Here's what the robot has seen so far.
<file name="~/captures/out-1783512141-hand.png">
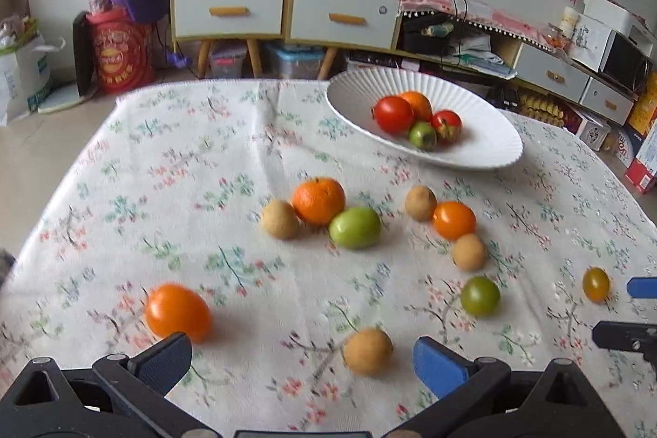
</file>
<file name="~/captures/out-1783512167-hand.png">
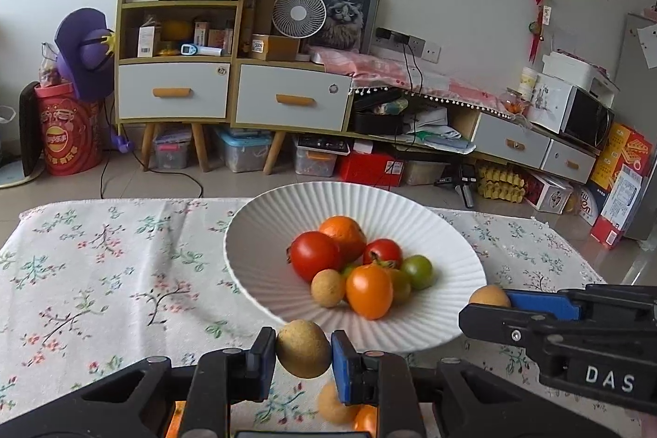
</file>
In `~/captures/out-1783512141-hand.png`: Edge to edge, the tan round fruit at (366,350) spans 3cm.
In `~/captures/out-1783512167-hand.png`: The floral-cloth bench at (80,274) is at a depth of 25cm.
